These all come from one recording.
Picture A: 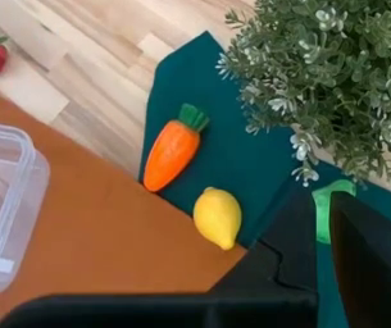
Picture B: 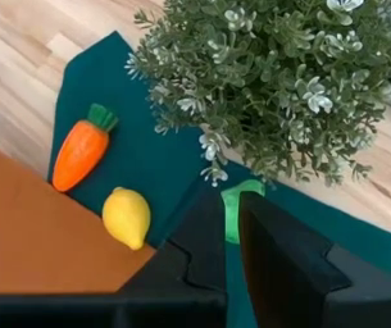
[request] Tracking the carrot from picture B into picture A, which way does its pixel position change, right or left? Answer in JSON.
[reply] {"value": "right"}
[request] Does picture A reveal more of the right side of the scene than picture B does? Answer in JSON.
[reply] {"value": "no"}
